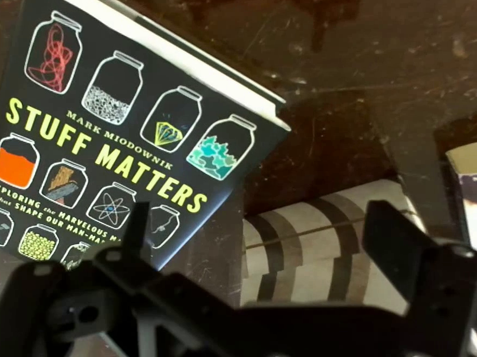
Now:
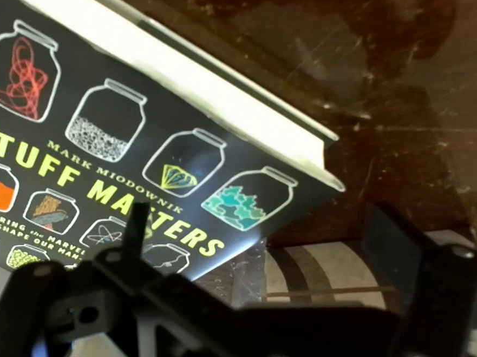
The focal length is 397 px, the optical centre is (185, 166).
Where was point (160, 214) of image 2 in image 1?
[154, 173]
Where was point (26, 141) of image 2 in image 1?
[50, 113]
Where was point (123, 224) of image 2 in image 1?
[124, 190]
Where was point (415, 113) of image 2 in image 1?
[336, 76]
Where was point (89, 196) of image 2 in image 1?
[97, 162]
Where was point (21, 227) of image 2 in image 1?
[37, 204]
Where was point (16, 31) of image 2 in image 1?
[52, 19]
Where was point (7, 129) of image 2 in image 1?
[36, 103]
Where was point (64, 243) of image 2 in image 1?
[72, 219]
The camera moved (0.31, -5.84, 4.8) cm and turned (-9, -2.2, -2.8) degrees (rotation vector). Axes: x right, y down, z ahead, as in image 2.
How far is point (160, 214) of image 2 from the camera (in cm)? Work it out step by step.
Match in image 1: (154, 173)
Lens distortion: small
Without the rotation = (154, 173) rotated by (9, 2.2, 2.8) degrees = (170, 109)
Disparity in y = 109 − 214 = -105 px
Pixels from centre = 109 − 166 = -57 px
Depth = (focal length × move down − pixels from centre × move ahead) ÷ disparity = (397 × (-5.84) − (-57) × 4.8) ÷ (-105) = (-2318.48 − (-273.6)) ÷ (-105) = -2044.88 ÷ (-105) = 19.5 cm
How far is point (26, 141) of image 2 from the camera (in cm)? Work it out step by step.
Match in image 1: (50, 113)
Lens distortion: small
Without the rotation = (50, 113) rotated by (9, 2.2, 2.8) degrees = (67, 42)
Disparity in y = 42 − 141 = -99 px
Pixels from centre = 42 − 166 = -124 px
Depth = (focal length × move down − pixels from centre × move ahead) ÷ disparity = (397 × (-5.84) − (-124) × 4.8) ÷ (-99) = (-2318.48 − (-595.2)) ÷ (-99) = -1723.28 ÷ (-99) = 17.4 cm
